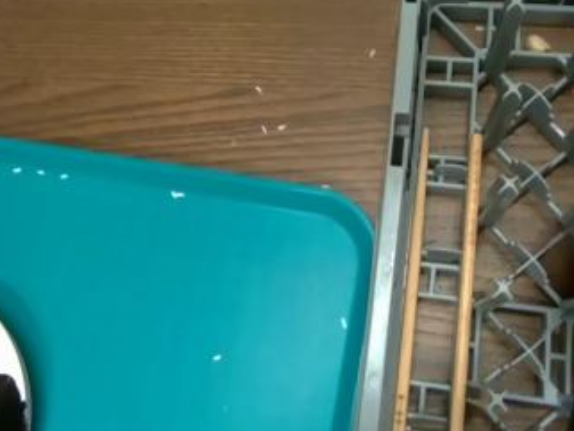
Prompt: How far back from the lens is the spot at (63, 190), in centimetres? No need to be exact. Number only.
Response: 44

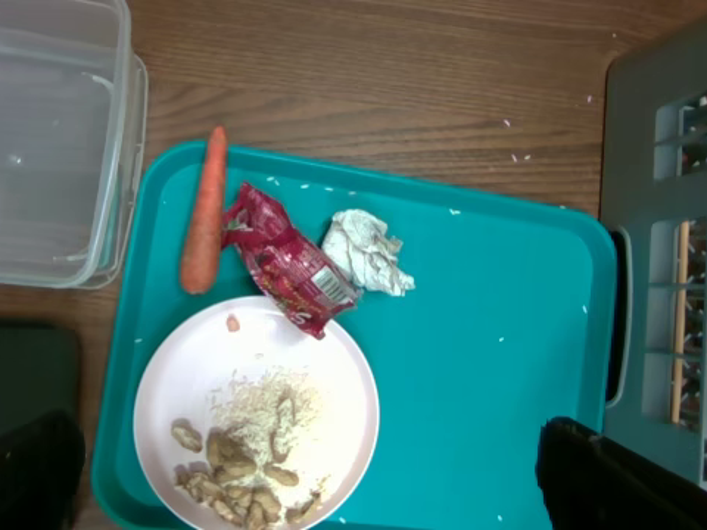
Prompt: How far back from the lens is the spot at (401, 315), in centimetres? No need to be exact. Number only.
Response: 41

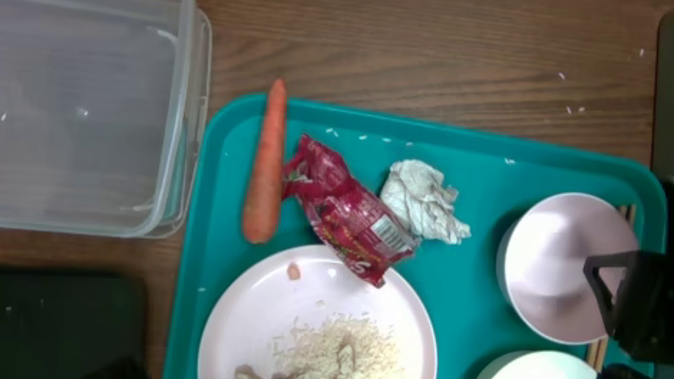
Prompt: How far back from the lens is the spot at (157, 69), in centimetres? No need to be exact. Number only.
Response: 39

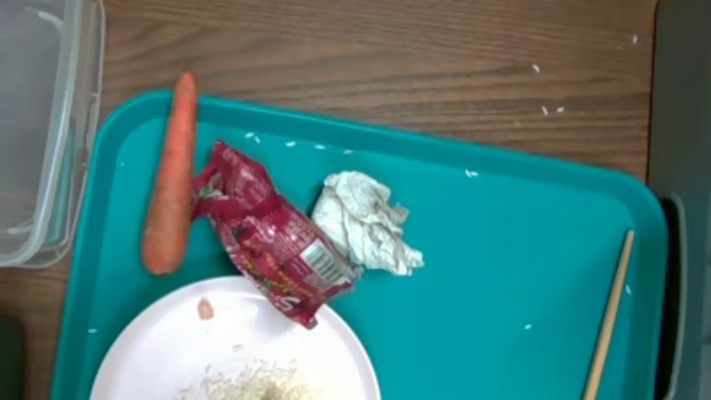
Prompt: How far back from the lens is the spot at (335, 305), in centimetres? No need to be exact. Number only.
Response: 39

